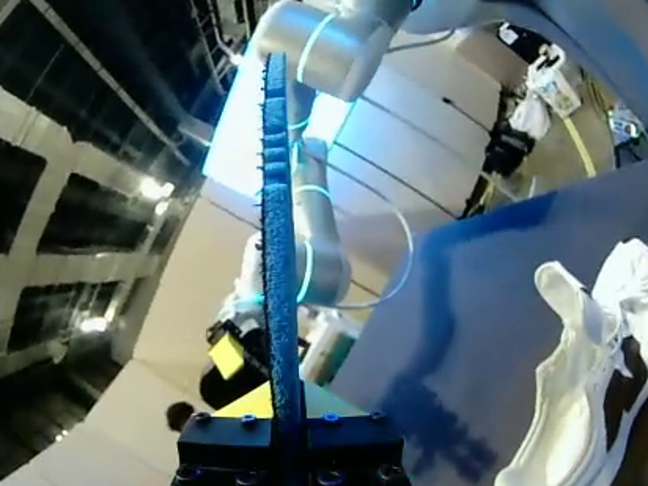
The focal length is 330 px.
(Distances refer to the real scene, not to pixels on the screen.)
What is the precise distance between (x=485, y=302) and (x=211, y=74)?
5.851m

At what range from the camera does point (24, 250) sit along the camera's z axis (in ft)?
9.287

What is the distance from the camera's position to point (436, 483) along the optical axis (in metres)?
0.373

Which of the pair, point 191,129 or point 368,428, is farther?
point 191,129

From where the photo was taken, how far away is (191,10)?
368.2cm

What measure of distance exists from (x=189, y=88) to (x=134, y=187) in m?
1.856

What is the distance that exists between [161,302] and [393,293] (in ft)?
6.975

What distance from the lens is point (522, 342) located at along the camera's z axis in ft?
1.330

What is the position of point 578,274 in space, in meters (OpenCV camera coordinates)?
(0.353, 0.039, 0.359)

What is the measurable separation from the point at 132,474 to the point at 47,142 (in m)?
3.479

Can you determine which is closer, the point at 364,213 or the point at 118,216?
the point at 364,213

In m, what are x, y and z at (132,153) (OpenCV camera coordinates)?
(-2.781, -1.359, 4.202)

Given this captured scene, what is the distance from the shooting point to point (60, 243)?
11.462 feet

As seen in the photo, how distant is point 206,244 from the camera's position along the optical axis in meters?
2.400

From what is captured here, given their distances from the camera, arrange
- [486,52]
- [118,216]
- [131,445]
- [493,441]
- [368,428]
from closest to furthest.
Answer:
[368,428] → [493,441] → [131,445] → [486,52] → [118,216]

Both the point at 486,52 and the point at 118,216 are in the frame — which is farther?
the point at 118,216

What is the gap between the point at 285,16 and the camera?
1.283 ft

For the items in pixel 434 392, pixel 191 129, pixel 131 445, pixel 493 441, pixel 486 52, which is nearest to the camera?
pixel 493 441

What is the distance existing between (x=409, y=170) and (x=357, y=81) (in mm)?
2048

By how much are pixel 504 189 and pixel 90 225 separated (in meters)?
5.043

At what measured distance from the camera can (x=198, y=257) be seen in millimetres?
2408

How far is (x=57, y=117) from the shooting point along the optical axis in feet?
8.798

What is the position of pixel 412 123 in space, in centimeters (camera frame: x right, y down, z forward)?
(68.0, -89.6, 233.6)
